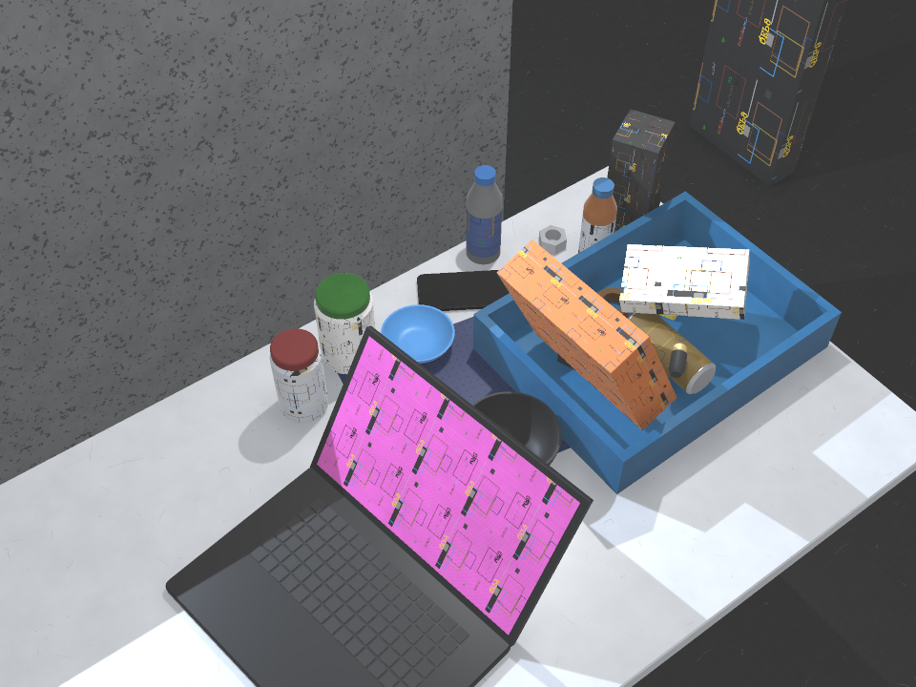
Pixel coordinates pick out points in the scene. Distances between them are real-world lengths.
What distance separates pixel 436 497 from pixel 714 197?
173.3 cm

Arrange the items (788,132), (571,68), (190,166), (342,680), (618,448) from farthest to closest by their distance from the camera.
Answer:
(571,68), (788,132), (190,166), (618,448), (342,680)

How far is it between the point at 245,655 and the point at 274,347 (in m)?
0.377

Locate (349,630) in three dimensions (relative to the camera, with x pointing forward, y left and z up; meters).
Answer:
(1.292, 0.125, -0.332)

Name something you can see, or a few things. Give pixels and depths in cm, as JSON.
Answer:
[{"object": "phone", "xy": [460, 289], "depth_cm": 163.1}, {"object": "bowl", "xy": [420, 331], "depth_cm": 158.6}]

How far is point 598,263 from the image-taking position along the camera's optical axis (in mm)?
1614

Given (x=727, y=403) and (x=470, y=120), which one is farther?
(x=470, y=120)

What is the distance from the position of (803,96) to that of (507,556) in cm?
177.5

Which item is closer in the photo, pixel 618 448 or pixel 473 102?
pixel 618 448

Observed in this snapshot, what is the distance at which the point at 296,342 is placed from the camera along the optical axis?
1.414 meters

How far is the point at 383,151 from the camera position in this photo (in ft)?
6.255

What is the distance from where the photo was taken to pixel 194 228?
1.756m

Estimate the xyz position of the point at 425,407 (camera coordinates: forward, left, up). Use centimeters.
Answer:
(130.7, 3.9, -7.6)

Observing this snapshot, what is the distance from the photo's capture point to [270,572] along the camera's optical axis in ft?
4.393

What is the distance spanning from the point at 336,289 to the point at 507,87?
0.704 m

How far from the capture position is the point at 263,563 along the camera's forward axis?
1345 mm

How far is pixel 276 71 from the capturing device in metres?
1.652

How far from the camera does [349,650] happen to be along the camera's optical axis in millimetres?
1275
